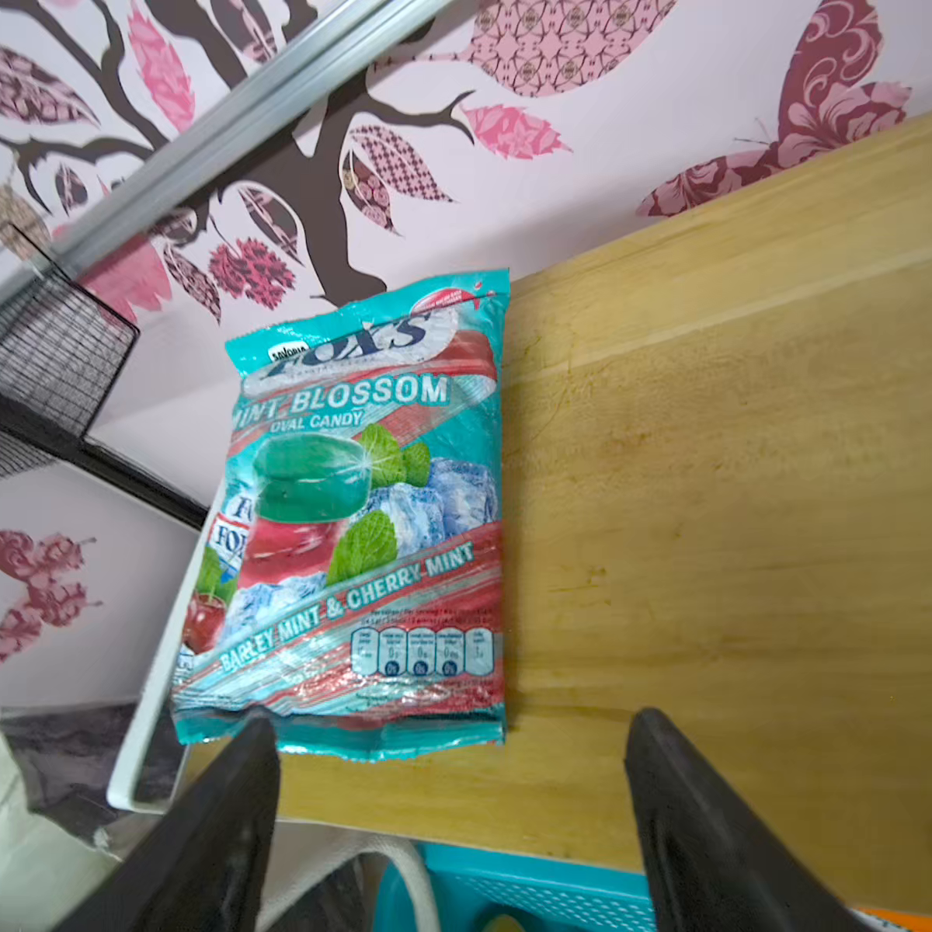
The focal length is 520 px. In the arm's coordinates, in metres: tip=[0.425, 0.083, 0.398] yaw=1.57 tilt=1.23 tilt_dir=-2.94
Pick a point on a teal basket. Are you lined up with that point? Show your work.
Teal basket: at (559, 898)
Spot straight below the gripper: (549, 786)
Error right in the picture ≈ -0.098 m
Error up in the picture ≈ -0.013 m
Picture right, in the arm's axes = (cos(yaw), sin(yaw)) = (cos(1.57), sin(1.57)) = (0.001, 1.000)
Picture up, in the arm's axes = (-sin(yaw), cos(yaw)) = (-1.000, 0.001)
Move = error right · picture right + error up · picture up = -0.098 · (0.001, 1.000) + (-0.013) · (-1.000, 0.001) = (0.013, -0.098) m
Goal = tip + move = (0.425, 0.083) + (0.013, -0.098) = (0.438, -0.015) m
Length of the move = √(0.013² + (-0.098)²) = 0.099 m
Lined up (within 0.02 m)? 0.099 ≥ 0.02, so no
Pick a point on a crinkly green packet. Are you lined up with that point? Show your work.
Crinkly green packet: at (342, 629)
Spot straight below the gripper: (549, 786)
Error right in the picture ≈ -0.050 m
Error up in the picture ≈ 0.039 m
Picture right, in the arm's axes = (cos(yaw), sin(yaw)) = (cos(1.57), sin(1.57)) = (0.001, 1.000)
Picture up, in the arm's axes = (-sin(yaw), cos(yaw)) = (-1.000, 0.001)
Move = error right · picture right + error up · picture up = -0.050 · (0.001, 1.000) + 0.039 · (-1.000, 0.001) = (-0.039, -0.050) m
Goal = tip + move = (0.425, 0.083) + (-0.039, -0.050) = (0.386, 0.033) m
Length of the move = √((-0.039)² + (-0.050)²) = 0.063 m
Lined up (within 0.02 m)? 0.063 ≥ 0.02, so no
